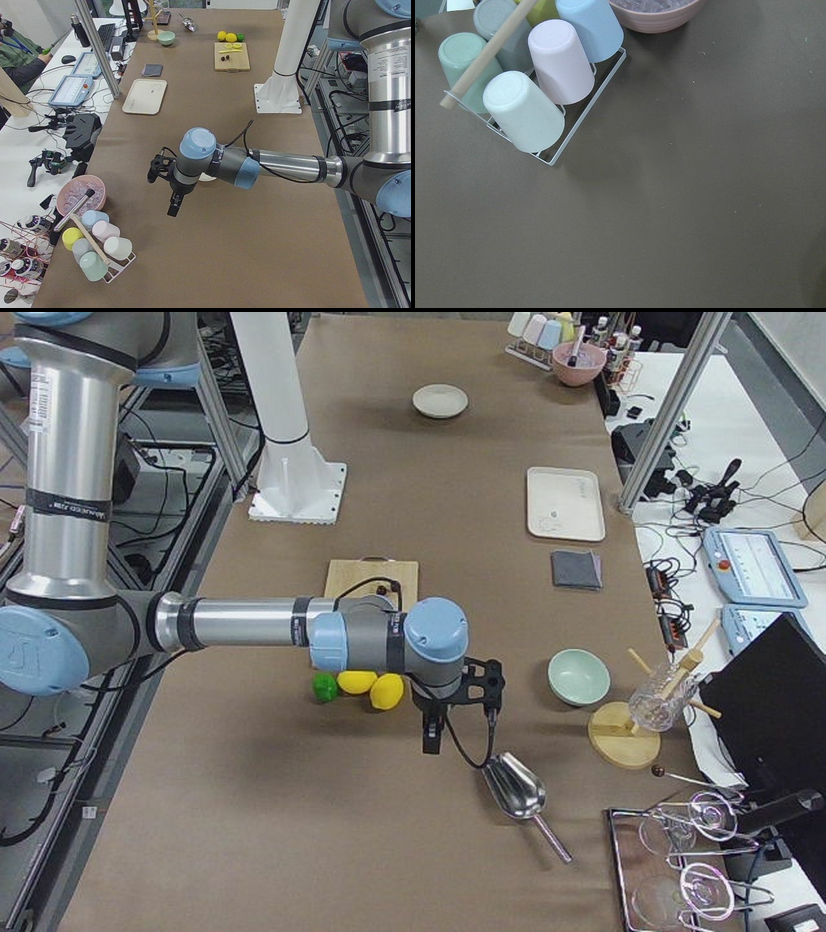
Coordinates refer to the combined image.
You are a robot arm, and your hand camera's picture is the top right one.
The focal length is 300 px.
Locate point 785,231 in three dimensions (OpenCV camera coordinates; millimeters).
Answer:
(227, 104, 409)

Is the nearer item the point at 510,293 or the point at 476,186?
the point at 510,293

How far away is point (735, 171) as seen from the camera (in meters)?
0.438

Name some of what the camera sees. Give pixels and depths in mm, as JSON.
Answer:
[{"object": "cup rack", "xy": [551, 163], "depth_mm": 466}]

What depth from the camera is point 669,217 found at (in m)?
0.430

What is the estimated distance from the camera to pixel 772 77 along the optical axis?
1.543ft

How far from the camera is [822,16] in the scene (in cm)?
48.8

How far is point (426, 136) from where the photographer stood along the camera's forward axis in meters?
0.508

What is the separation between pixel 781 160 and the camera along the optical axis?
435 millimetres

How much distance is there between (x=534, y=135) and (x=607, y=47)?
0.154 m

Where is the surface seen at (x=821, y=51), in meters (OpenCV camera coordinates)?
(0.319, -0.166, 0.473)

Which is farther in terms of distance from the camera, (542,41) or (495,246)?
(495,246)

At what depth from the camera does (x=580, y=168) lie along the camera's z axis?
0.463 meters

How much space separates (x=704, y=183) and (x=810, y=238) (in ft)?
0.514

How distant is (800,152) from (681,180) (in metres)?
0.176

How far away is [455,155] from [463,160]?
0.058ft

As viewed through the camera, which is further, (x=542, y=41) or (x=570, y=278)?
(x=570, y=278)

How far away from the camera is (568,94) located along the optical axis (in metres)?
0.384
